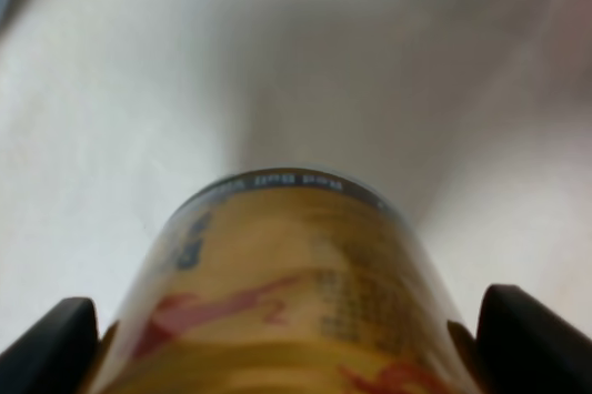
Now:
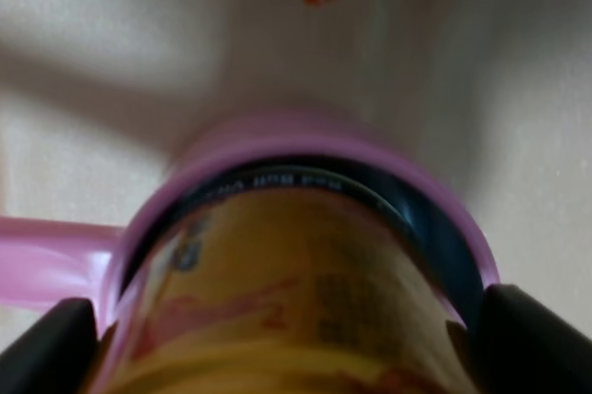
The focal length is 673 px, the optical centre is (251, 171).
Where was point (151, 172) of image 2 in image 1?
out of view
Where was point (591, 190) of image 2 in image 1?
out of view
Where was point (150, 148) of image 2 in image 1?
out of view
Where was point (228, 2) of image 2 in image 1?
out of view
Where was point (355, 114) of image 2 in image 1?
out of view
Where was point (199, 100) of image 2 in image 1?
out of view
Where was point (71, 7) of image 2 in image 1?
out of view
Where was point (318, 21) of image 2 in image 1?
out of view
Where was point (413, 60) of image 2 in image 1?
out of view
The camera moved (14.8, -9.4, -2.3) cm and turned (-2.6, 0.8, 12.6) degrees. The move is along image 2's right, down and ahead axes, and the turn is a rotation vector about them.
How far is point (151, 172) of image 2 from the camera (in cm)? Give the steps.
In image 1: out of view, so can't triangulate
Estimated depth ≈ 19.4 cm
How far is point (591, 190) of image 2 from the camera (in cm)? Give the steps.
In image 1: out of view, so can't triangulate
Estimated depth ≈ 19.7 cm
